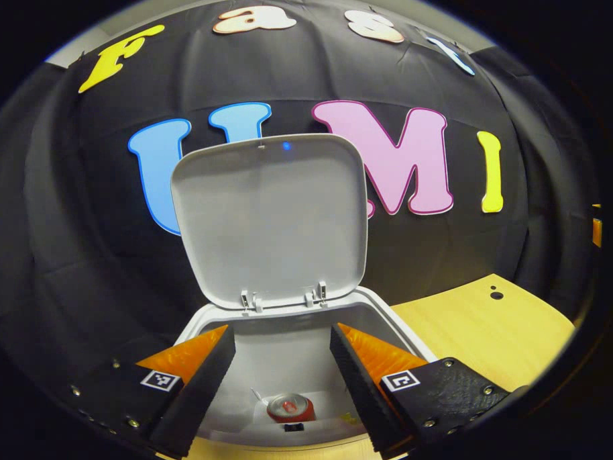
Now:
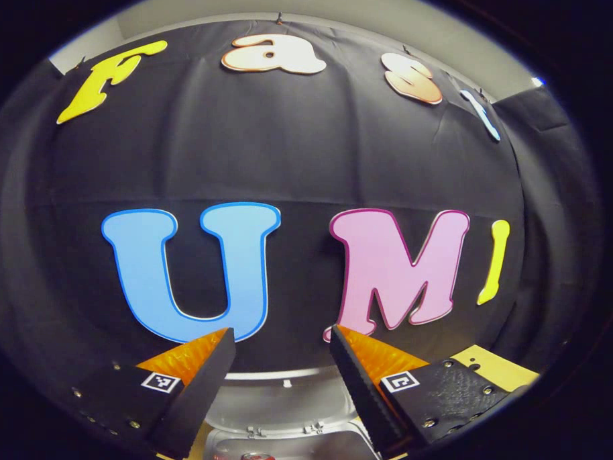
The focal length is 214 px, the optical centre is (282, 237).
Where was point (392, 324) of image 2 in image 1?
[391, 208]
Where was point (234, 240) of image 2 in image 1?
[236, 129]
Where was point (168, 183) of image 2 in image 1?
[183, 102]
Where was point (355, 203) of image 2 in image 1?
[331, 99]
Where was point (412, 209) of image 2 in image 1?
[383, 103]
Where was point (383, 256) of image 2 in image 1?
[364, 138]
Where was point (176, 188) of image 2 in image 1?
[188, 104]
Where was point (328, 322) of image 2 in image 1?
hidden
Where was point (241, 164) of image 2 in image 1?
[238, 81]
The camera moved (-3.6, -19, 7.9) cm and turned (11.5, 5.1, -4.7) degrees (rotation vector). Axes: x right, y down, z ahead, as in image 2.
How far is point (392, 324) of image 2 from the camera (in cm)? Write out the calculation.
Match in image 1: (391, 208)
Lens distortion: too large to triangulate
Estimated depth ≈ 39.7 cm
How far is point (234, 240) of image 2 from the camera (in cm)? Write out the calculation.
Match in image 1: (236, 129)
Lens distortion: too large to triangulate
Estimated depth ≈ 35.4 cm
